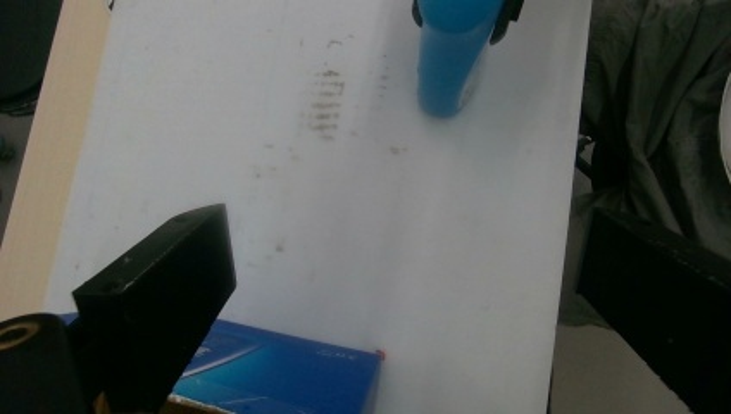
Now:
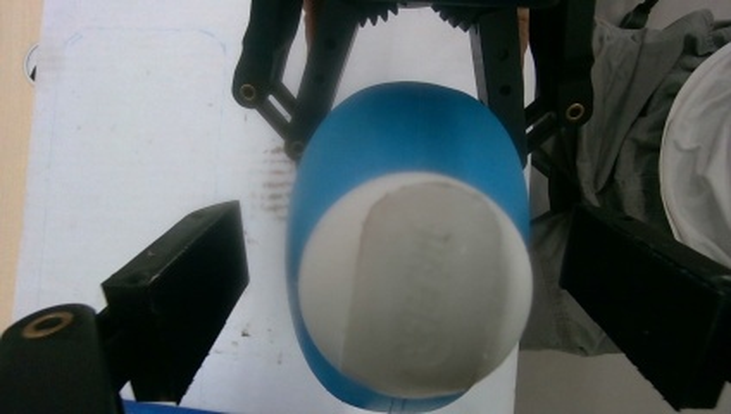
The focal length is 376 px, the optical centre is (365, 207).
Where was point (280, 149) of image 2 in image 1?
[331, 72]
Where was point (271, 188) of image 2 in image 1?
[320, 109]
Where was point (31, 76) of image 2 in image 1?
[110, 7]
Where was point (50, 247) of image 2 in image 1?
[106, 155]
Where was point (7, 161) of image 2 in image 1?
[79, 80]
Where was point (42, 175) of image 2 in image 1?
[108, 89]
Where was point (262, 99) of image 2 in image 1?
moved
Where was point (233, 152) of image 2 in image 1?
[287, 74]
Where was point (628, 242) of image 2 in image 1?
on the gripper
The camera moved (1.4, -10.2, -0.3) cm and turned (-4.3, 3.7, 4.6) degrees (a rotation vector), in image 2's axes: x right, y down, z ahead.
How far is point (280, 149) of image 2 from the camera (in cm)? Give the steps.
Same point in image 1: (331, 72)
Lens distortion: small
Corrected for the turn = (331, 72) rotated by (4.3, -3.7, -4.6) degrees = (293, 42)
Shift in y = 42 - 149 = -107 px
Pixels from centre = 42 - 207 = -165 px
Depth = (focal length · move down - pixels from centre · move ahead) / shift = (376 · (-10.2) - (-165) · (-0.3)) / (-107) = (-3835.2 - 49.5) / (-107) = -3884.7 / (-107) = 36.3 cm
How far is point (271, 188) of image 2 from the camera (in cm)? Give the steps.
Same point in image 1: (320, 109)
Lens distortion: small
Corrected for the turn = (320, 109) rotated by (4.3, -3.7, -4.6) degrees = (285, 82)
Shift in y = 82 - 188 = -106 px
Pixels from centre = 82 - 207 = -125 px
Depth = (focal length · move down - pixels from centre · move ahead) / shift = (376 · (-10.2) - (-125) · (-0.3)) / (-106) = (-3835.2 - 37.5) / (-106) = -3872.7 / (-106) = 36.5 cm
